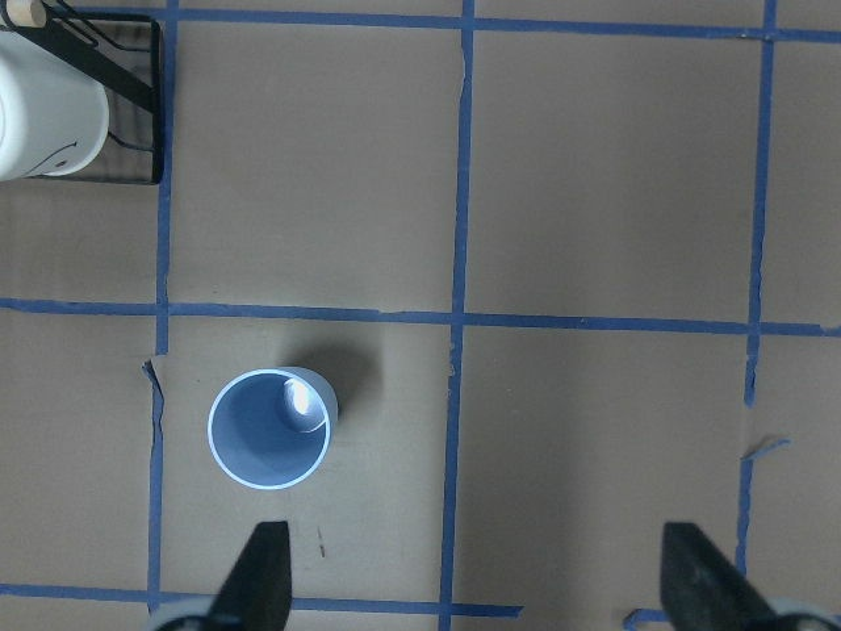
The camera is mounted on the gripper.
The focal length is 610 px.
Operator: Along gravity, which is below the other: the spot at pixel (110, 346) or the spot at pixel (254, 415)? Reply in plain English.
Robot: The spot at pixel (110, 346) is lower.
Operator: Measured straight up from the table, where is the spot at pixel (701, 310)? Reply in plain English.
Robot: Its height is 0.0 centimetres.
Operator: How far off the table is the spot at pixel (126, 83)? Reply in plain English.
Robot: Its height is 5.8 centimetres.
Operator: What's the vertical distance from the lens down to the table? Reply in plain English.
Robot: It's 49.5 centimetres up.
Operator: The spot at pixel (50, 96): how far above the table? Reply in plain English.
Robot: It's 13.3 centimetres up.
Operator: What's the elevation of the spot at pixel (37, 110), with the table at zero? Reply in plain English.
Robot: Its height is 14.4 centimetres.
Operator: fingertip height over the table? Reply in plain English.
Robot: The tips are 33.6 centimetres up.
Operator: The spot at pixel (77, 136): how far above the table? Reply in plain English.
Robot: Its height is 10.2 centimetres.
